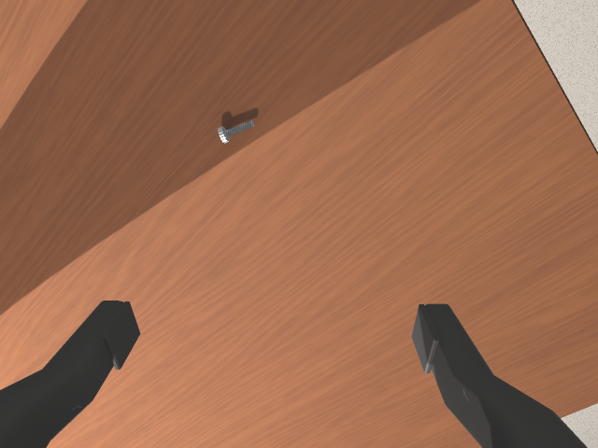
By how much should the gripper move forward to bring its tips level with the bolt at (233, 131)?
16.5 cm
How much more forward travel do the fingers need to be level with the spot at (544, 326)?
16.9 cm
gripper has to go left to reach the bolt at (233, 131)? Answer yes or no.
yes
